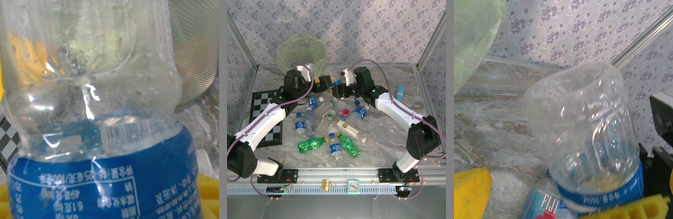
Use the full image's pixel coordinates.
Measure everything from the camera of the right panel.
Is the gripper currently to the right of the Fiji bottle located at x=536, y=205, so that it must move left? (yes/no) Yes
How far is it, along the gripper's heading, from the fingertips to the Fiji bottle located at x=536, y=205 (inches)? 5.2 in
